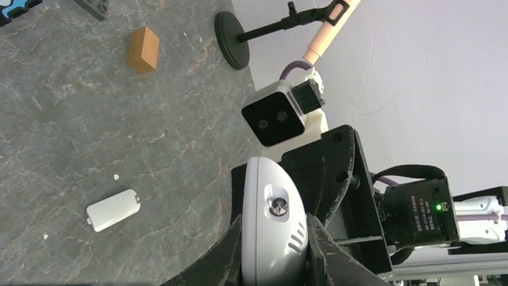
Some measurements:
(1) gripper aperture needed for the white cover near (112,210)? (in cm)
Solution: About 2.8 cm
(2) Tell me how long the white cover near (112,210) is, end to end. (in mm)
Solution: About 63 mm
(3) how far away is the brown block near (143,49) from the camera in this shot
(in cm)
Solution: About 41.0 cm
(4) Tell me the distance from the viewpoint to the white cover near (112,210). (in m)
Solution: About 0.354 m
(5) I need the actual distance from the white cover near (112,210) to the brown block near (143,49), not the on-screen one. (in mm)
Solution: About 199 mm
